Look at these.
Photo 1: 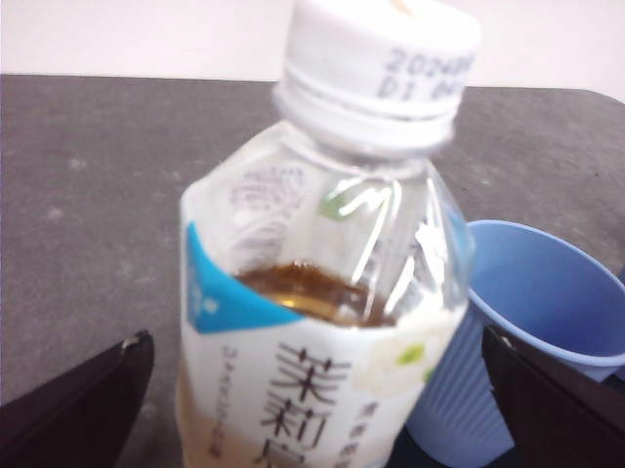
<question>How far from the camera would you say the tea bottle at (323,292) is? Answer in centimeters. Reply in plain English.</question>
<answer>The distance between the lens and the tea bottle at (323,292) is 8.8 centimeters.</answer>
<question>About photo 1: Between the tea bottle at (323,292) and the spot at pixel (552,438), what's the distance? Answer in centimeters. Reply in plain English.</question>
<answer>The distance from the tea bottle at (323,292) to the spot at pixel (552,438) is 5.5 centimeters.</answer>
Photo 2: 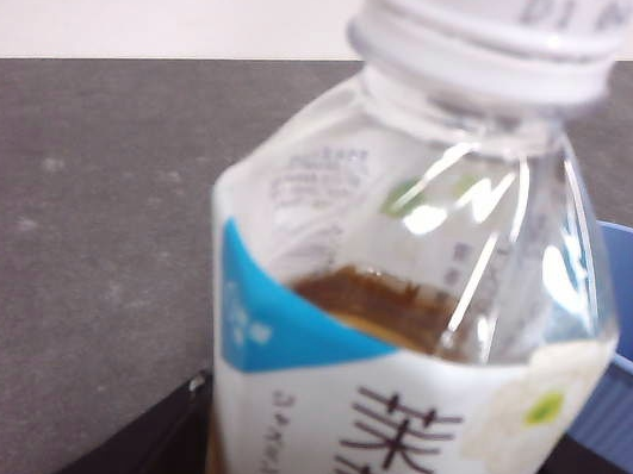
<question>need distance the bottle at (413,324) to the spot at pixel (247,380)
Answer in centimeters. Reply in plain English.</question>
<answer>From the bottle at (413,324) to the spot at pixel (247,380) it is 4.4 centimeters.</answer>
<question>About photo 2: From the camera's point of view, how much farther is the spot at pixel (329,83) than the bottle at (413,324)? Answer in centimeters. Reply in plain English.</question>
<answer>The depth offset of the spot at pixel (329,83) relative to the bottle at (413,324) is 51.4 centimeters.</answer>
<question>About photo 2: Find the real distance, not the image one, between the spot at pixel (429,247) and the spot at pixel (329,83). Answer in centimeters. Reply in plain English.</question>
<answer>The distance of the spot at pixel (429,247) from the spot at pixel (329,83) is about 50.1 centimeters.</answer>
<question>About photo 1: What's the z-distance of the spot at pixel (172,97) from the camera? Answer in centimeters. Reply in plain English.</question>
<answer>Relative to the camera, the spot at pixel (172,97) sits at a depth of 54.8 centimeters.</answer>
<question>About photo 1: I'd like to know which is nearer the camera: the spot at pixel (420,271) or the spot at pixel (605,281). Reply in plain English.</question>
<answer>Looking at the spot at pixel (420,271) and the spot at pixel (605,281), the camera sits closer to the spot at pixel (420,271).</answer>
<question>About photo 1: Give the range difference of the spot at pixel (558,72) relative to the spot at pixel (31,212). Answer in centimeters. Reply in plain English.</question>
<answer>The spot at pixel (558,72) sits deeper in the scene than the spot at pixel (31,212), by 51.9 centimeters.</answer>
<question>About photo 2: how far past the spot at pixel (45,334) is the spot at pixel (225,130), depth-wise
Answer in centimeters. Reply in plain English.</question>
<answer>The distance from the camera to the spot at pixel (225,130) exceeds that to the spot at pixel (45,334) by 21.0 centimeters.</answer>
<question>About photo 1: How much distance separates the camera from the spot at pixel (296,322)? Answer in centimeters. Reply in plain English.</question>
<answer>The camera sees the spot at pixel (296,322) at a depth of 7.8 centimeters.</answer>
